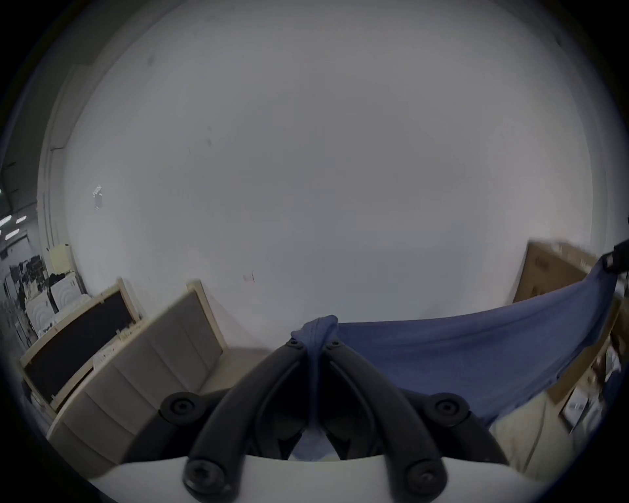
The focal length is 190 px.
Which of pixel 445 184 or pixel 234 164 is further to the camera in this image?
pixel 234 164

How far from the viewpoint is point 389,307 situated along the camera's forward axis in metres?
0.628

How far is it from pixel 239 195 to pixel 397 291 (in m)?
0.632

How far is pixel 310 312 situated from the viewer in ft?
2.226

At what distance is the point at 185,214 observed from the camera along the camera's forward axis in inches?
24.13

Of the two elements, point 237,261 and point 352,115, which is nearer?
point 352,115

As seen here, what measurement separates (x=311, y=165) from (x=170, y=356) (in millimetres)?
817

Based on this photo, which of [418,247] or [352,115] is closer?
[352,115]

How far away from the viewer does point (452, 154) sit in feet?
1.407

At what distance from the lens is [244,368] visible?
2.172 ft

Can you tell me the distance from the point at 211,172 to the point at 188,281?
48.7 centimetres

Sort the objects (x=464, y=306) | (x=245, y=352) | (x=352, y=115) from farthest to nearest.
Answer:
(x=245, y=352) → (x=464, y=306) → (x=352, y=115)

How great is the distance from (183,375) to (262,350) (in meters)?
0.380

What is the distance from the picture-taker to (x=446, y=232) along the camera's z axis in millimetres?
513

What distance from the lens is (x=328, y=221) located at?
561 millimetres

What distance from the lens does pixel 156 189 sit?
59.1 cm

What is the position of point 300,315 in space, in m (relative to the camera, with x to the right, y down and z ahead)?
(-0.056, 0.242, 0.688)

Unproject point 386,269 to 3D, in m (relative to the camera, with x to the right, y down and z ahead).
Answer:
(0.234, 0.057, 0.584)

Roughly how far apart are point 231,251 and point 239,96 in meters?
0.563

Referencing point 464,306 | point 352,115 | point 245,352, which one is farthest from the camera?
point 245,352

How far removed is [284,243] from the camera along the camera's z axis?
604 millimetres

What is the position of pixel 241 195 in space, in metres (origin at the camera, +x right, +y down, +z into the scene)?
(-0.244, -0.190, 0.569)

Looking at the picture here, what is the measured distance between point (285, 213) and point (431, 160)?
1.600ft
